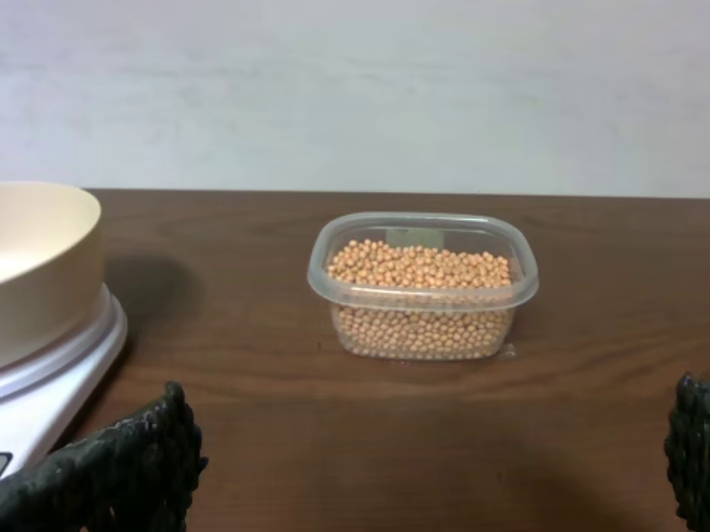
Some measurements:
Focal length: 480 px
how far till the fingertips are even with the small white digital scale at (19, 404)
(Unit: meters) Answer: ~0.143 meters
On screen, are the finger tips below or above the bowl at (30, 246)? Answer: Below
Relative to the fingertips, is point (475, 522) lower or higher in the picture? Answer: Lower
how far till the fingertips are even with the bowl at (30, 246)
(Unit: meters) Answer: ~0.248 meters
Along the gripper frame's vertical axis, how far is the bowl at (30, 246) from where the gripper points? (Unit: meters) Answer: Down by 0.062 meters
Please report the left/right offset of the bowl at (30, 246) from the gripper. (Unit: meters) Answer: Left by 0.291 meters
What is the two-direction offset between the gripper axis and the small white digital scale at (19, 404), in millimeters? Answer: Left by 235 millimeters / down by 117 millimeters
